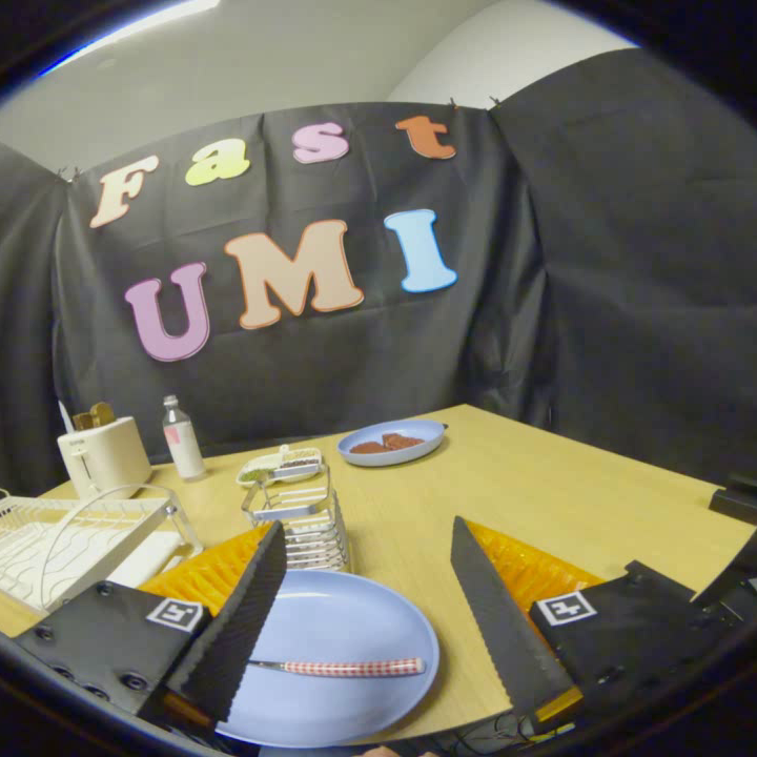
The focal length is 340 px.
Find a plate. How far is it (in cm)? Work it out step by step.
Position in the image: (424, 429)
Endpoints: (339, 451), (443, 434)
Size in pixels = √((443 − 339)² + (451 − 434)²) = 105 px
True size ≈ 18.8 cm
Depth = focal length × true size ÷ size in pixels = 340 × 18.8 ÷ 105 = 60.9 cm
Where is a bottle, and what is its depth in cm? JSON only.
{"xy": [181, 440], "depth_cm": 59.8}
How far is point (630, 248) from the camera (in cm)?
61.5
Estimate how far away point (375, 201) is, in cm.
89.1
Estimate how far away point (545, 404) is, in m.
0.963
